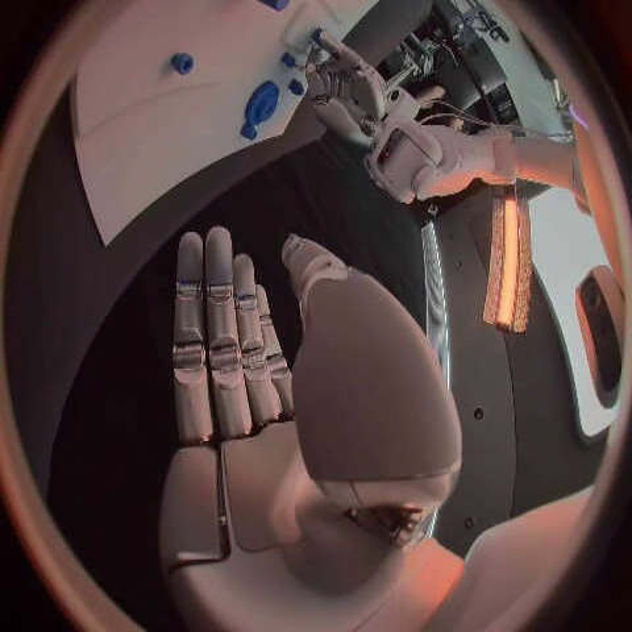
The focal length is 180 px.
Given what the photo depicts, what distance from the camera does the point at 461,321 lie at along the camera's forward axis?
4.199ft

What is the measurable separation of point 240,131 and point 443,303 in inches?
77.74

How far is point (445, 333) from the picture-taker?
1.382m

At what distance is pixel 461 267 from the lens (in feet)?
4.790

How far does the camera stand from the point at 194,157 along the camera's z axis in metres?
0.164

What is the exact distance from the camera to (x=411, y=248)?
5.676 feet

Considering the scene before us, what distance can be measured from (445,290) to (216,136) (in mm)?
2071

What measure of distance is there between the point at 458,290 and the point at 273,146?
1.890 m

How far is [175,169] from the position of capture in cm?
14.9

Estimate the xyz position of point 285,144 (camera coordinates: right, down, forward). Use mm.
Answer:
(-75, -400, 423)

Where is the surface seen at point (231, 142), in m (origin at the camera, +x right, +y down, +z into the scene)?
(-0.124, -0.215, 0.210)

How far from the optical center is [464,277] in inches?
55.02

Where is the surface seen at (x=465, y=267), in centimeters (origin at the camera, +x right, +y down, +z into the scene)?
(160.3, -40.0, 141.3)

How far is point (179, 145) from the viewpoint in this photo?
12.8 centimetres

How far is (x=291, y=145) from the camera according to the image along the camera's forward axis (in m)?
0.467
